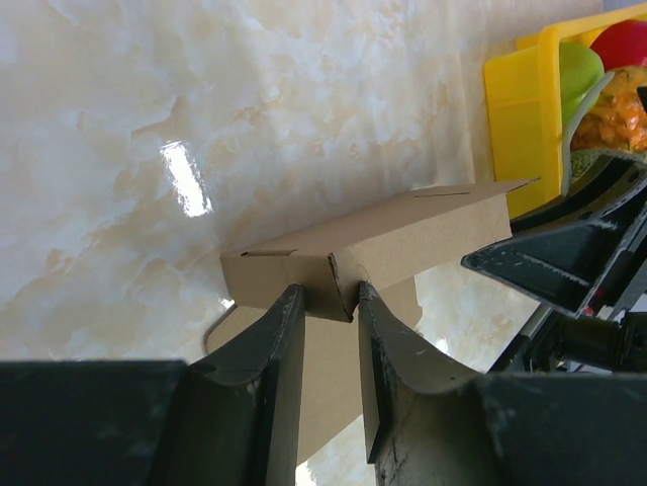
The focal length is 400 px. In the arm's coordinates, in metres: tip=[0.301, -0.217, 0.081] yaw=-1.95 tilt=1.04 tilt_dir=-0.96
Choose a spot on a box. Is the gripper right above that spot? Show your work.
Box: pixel (382, 243)
Where the gripper would land: (331, 294)
Error right in the image: about 0.020 m
Error up in the image: about 0.019 m
Image right, in the arm's axes = (cos(yaw), sin(yaw)) = (cos(-1.95), sin(-1.95)) = (-0.370, -0.929)
Image up, in the arm's axes = (-sin(yaw), cos(yaw)) = (0.929, -0.370)
Move = error right * image right + error up * image up = 0.020 * (-0.370, -0.929) + 0.019 * (0.929, -0.370) = (0.010, -0.026) m
New position = tip + move = (0.301, -0.217) + (0.010, -0.026) = (0.311, -0.243) m
Length of the move = sqrt(0.010^2 + (-0.026)^2) = 0.028 m
Lined up (within 0.02 m)? 0.028 >= 0.02, so no
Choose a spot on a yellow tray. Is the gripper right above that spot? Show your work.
Yellow tray: pixel (522, 78)
Where the gripper would land: (331, 294)
Error right in the image: about 0.230 m
Error up in the image: about 0.138 m
Image right, in the arm's axes = (cos(yaw), sin(yaw)) = (cos(-1.95), sin(-1.95)) = (-0.370, -0.929)
Image up, in the arm's axes = (-sin(yaw), cos(yaw)) = (0.929, -0.370)
Move = error right * image right + error up * image up = 0.230 * (-0.370, -0.929) + 0.138 * (0.929, -0.370) = (0.043, -0.265) m
New position = tip + move = (0.301, -0.217) + (0.043, -0.265) = (0.344, -0.482) m
Length of the move = sqrt(0.043^2 + (-0.265)^2) = 0.268 m
Lined up (within 0.02 m)? 0.268 >= 0.02, so no
